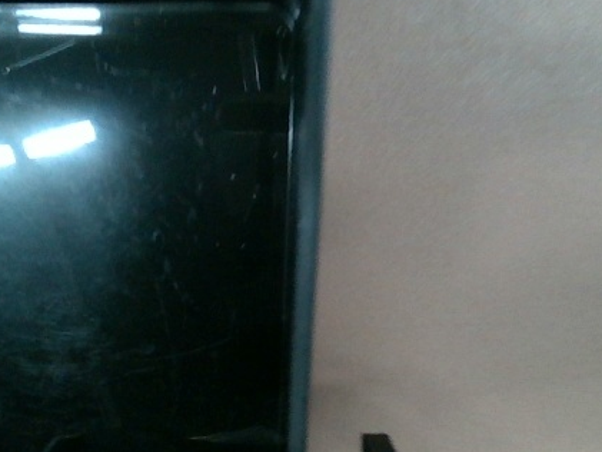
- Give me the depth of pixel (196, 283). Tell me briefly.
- Pixel (196, 283) lies at roughly 19.6 cm from the camera.
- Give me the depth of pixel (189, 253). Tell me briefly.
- Pixel (189, 253) lies at roughly 19.4 cm from the camera.
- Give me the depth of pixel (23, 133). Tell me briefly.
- Pixel (23, 133) lies at roughly 18.6 cm from the camera.
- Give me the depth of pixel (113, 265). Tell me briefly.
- Pixel (113, 265) lies at roughly 19.5 cm from the camera.
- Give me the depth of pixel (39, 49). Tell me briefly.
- Pixel (39, 49) lies at roughly 18.0 cm from the camera.
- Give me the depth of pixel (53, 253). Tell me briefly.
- Pixel (53, 253) lies at roughly 19.5 cm from the camera.
